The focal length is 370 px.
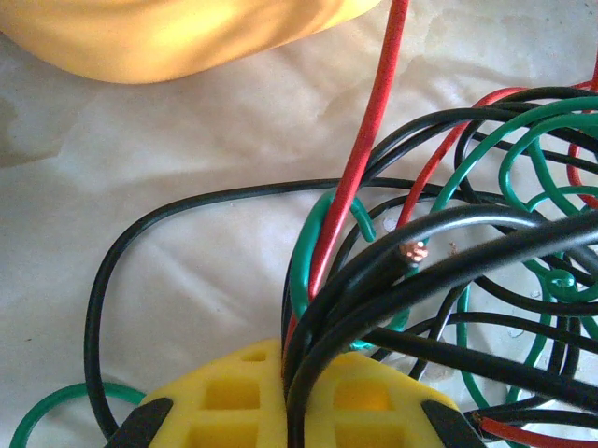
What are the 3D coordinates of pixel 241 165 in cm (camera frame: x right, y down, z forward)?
(-1.6, -1.9, 11.5)

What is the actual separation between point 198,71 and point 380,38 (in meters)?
0.075

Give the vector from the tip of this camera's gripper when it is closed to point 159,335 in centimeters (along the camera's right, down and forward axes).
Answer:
(-3.6, -0.6, 0.3)

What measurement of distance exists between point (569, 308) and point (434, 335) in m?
0.034

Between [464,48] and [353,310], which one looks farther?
[464,48]

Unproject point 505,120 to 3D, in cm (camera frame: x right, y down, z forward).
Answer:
(5.7, -2.8, 9.7)

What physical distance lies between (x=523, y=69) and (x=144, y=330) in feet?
0.596

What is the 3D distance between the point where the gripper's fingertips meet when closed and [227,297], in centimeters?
2.6

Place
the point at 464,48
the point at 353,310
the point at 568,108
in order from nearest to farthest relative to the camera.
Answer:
the point at 353,310
the point at 568,108
the point at 464,48

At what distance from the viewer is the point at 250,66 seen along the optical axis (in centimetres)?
12.4

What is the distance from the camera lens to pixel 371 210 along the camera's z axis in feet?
0.398

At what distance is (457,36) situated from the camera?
154 mm

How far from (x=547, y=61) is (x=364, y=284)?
174 millimetres

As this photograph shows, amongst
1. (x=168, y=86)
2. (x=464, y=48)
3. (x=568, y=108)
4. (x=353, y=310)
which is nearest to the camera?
(x=353, y=310)

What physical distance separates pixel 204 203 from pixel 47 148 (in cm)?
4.5

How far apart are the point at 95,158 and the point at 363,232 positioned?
80 millimetres

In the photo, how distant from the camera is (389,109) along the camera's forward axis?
135mm

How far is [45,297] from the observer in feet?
0.303

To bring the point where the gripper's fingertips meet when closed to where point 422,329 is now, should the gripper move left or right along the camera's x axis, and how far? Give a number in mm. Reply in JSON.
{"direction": "right", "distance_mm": 39}

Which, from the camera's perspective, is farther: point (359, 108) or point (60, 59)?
point (359, 108)

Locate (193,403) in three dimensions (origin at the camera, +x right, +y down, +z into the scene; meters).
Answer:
(-0.017, 0.031, 0.063)

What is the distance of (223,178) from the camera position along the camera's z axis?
112 millimetres

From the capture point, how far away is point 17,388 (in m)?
0.086

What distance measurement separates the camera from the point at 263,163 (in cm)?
11.7

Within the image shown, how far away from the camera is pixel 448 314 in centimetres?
11.1

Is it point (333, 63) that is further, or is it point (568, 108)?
point (333, 63)

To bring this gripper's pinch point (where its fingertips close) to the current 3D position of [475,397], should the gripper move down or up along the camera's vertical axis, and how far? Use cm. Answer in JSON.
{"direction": "down", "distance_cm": 1.9}
